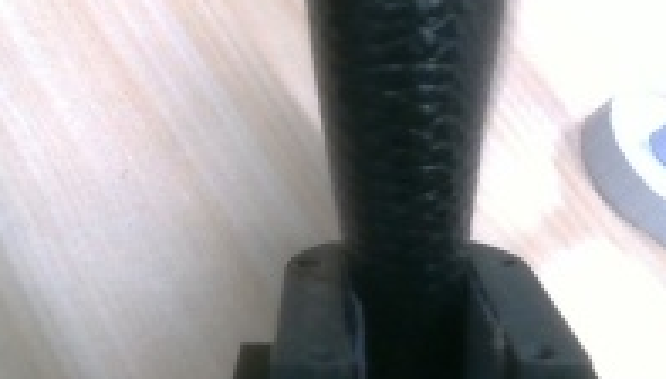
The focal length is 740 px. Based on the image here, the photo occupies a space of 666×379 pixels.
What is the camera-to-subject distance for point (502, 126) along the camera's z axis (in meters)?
0.252

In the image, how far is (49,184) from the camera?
0.178 meters

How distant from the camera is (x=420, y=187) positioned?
9.0 cm

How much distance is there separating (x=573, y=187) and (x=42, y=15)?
0.172m

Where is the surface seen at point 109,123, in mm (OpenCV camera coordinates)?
(-58, -17, 194)

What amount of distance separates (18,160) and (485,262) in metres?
0.124

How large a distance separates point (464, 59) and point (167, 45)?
14.8 centimetres

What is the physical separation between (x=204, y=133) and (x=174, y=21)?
41 mm

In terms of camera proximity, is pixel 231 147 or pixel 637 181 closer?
pixel 231 147

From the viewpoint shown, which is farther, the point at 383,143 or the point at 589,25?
the point at 589,25

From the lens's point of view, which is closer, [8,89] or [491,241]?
[8,89]

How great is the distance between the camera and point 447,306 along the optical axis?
0.313 feet

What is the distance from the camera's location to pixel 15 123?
18.4 cm

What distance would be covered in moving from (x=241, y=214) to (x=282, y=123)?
0.036 metres

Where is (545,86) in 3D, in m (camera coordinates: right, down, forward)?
(0.078, -0.037, 0.273)

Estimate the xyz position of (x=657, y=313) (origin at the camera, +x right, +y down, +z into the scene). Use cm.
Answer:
(10.3, 3.9, 22.9)

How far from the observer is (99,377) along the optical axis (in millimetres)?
156

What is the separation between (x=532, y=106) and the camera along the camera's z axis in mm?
263

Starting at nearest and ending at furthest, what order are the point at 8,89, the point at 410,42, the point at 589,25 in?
the point at 410,42, the point at 8,89, the point at 589,25

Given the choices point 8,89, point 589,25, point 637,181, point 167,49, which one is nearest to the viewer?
point 8,89

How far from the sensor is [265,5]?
0.241 meters

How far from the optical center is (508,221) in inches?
8.98

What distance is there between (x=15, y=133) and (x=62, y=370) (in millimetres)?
63
